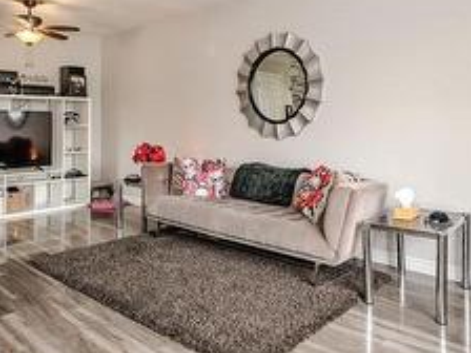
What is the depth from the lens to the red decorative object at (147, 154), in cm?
452.7
